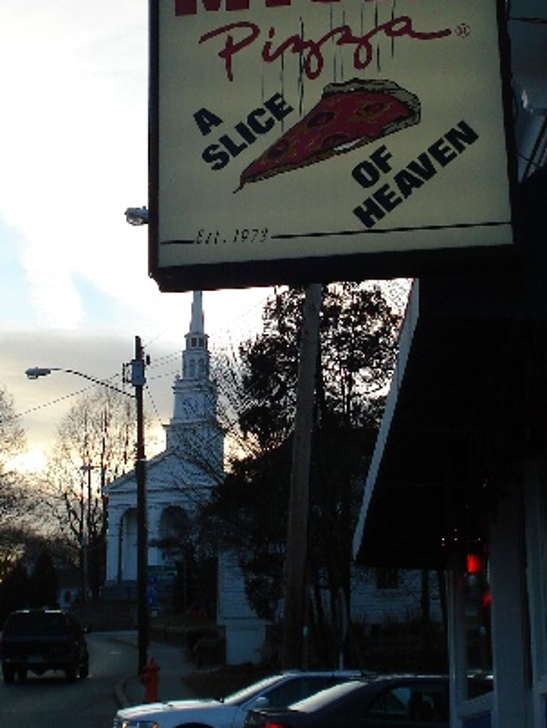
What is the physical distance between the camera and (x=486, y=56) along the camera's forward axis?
6186 millimetres

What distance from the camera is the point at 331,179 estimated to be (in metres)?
6.05

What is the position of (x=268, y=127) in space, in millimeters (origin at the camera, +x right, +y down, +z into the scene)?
(-24, -1010, 6167)

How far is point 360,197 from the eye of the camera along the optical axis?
603 centimetres

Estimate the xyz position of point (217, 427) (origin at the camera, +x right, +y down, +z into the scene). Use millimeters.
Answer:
(-1398, 1566, 36839)

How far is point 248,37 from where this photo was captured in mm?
6269

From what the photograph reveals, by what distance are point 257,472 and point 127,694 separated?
6071mm

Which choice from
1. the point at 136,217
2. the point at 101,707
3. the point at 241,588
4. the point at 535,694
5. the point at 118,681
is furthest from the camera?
the point at 241,588

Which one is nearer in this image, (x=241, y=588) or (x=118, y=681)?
(x=118, y=681)

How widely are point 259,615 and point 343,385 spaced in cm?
1327

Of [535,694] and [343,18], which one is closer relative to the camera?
[343,18]

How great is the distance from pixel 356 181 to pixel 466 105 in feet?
1.94

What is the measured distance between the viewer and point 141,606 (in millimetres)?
40705

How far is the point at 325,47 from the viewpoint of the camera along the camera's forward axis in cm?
618

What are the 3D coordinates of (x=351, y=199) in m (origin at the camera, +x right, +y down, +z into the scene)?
(0.32, -0.68, 6.03)

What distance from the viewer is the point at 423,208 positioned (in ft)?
19.5

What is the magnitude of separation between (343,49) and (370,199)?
70 centimetres

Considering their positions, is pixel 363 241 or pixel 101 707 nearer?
pixel 363 241

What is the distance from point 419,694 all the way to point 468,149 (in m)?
10.5

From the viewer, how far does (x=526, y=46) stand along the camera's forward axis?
9694 mm

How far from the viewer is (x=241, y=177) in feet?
20.1

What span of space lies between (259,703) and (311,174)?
42.6 ft

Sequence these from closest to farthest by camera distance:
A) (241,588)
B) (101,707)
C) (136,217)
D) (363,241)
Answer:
(363,241), (136,217), (101,707), (241,588)
